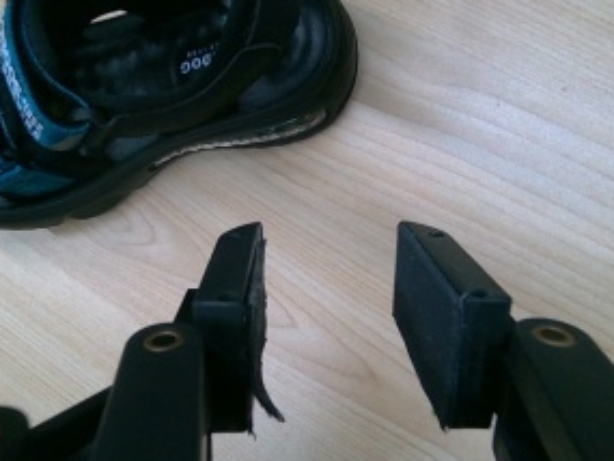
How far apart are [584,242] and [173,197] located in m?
0.176

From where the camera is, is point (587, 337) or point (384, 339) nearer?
point (587, 337)

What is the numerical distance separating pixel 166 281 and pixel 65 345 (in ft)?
0.192

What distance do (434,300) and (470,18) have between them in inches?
6.69

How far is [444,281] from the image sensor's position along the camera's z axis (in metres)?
0.077

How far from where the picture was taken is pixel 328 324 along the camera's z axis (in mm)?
200

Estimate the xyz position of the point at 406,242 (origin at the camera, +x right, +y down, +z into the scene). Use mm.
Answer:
(20, 2, 97)

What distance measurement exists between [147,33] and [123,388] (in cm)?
17.6

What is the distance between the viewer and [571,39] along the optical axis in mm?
199

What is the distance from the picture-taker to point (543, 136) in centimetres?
19.6

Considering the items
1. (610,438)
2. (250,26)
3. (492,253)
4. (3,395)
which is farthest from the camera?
(3,395)

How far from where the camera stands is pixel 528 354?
0.066 m

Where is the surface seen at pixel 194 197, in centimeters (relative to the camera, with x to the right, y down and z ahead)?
(-5.2, -1.5, 21.4)

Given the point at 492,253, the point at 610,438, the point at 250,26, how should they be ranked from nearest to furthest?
the point at 610,438 → the point at 250,26 → the point at 492,253

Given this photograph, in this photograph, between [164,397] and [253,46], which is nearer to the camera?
[164,397]

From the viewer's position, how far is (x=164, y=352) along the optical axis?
68 millimetres

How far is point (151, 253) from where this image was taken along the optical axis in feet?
0.702

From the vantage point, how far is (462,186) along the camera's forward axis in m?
0.199

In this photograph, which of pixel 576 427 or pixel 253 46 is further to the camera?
pixel 253 46

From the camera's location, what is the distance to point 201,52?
189 millimetres

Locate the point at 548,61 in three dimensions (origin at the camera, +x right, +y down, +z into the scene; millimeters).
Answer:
(102, -71, 199)

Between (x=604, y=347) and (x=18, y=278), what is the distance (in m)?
0.260

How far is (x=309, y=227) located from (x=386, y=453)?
9.9cm
